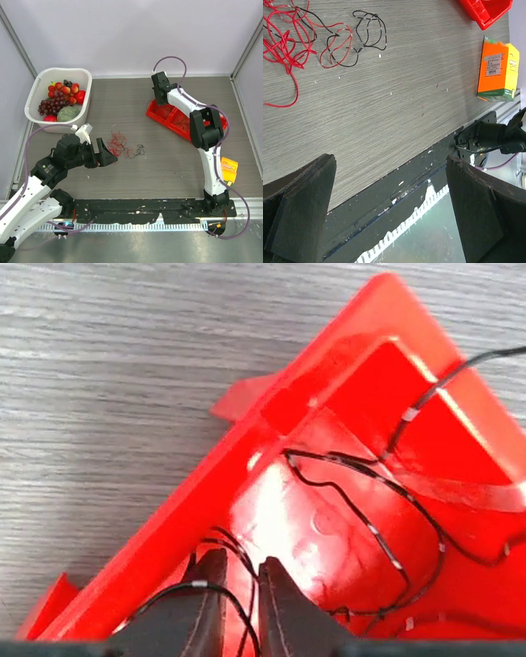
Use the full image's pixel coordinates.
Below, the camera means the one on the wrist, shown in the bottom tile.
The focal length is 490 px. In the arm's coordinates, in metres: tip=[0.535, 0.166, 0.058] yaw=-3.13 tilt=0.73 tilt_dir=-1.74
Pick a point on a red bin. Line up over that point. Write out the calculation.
Red bin: at (349, 368)
Where the gripper would land: (228, 542)
Offset right in the picture ≈ 0.015 m
Offset up in the picture ≈ 0.053 m
Picture right, in the arm's axes = (cos(yaw), sin(yaw)) = (cos(-3.13), sin(-3.13)) = (-1.000, -0.012)
Picture up, in the arm's axes = (-sin(yaw), cos(yaw)) = (0.012, -1.000)
Move = offset right × picture right + offset up × picture up = 0.015 × (-1.000, -0.012) + 0.053 × (0.012, -1.000) = (-0.014, -0.053) m
Goal = tip + move = (0.535, 0.166) + (-0.014, -0.053) = (0.521, 0.113) m
Distance to move = √((-0.014)² + (-0.053)²) = 0.055 m
Lined up already (within 0.02 m)? 0.055 ≥ 0.02, so no
